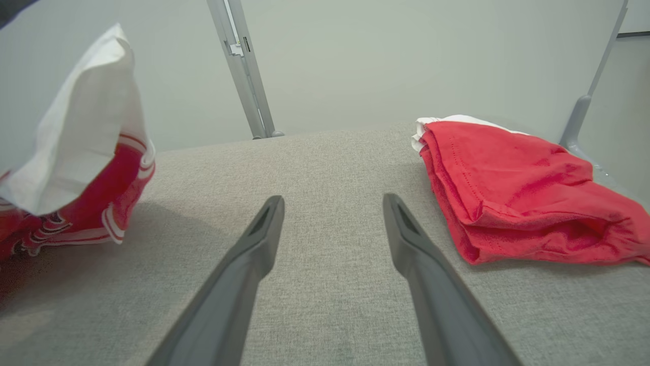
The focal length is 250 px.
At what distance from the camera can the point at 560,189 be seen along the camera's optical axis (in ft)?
0.64

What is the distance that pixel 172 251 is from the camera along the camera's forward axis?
237 mm

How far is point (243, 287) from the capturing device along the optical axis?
0.07 m

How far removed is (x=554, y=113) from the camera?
0.75 m

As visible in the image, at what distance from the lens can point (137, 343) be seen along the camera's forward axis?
0.18 metres

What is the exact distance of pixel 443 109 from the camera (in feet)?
2.43

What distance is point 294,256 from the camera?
0.22 meters

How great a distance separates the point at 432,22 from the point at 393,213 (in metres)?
0.71

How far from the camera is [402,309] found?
17.5 cm

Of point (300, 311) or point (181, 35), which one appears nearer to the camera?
point (300, 311)

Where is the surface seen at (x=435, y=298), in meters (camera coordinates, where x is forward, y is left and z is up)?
(0.065, -0.029, -0.030)

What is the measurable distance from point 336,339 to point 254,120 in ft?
2.31

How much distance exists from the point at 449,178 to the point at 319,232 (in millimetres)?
126

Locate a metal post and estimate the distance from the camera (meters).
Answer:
[244,65], 0.677 meters

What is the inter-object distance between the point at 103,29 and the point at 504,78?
42.38 inches

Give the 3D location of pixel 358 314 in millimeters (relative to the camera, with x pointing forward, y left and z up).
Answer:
(176, -24, -94)

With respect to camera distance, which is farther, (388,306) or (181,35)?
(181,35)

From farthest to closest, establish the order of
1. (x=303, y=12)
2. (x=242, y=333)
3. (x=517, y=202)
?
(x=303, y=12) > (x=517, y=202) > (x=242, y=333)
